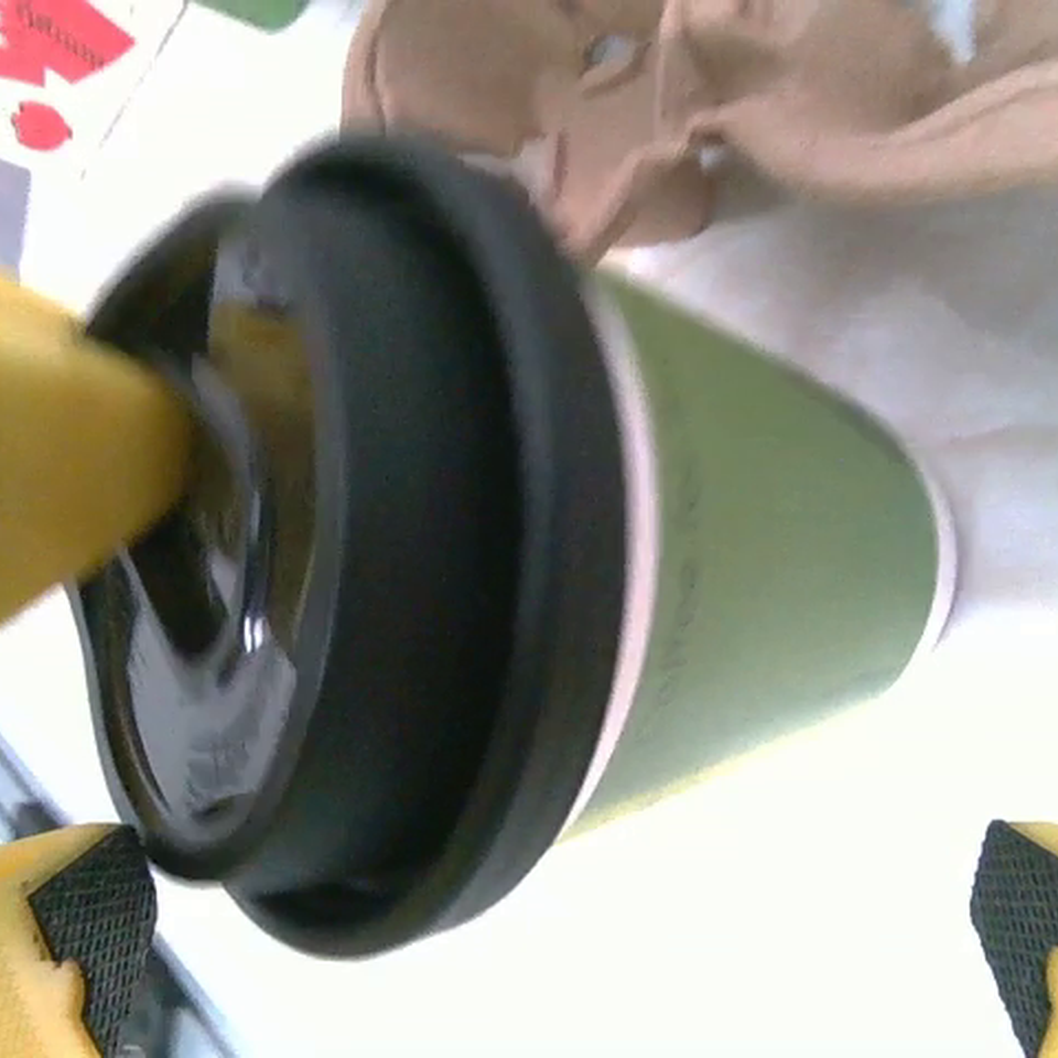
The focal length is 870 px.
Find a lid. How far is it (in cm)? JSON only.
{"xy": [353, 651], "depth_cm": 6.6}
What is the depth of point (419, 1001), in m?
0.246
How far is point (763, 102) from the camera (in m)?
0.137
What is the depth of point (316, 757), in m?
0.068
